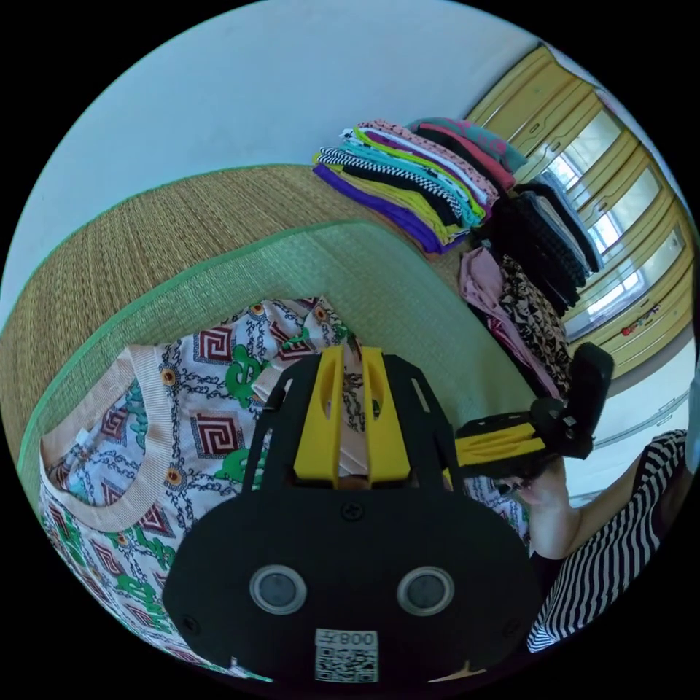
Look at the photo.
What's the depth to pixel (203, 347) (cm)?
Close to 17.5cm.
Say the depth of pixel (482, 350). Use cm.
About 38.8cm from the camera.
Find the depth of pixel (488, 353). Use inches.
I'd estimate 15.7in.
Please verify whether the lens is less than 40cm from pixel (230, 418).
yes
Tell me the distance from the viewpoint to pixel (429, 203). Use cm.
About 38.4cm.
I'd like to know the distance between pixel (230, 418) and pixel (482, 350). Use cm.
Close to 45.5cm.
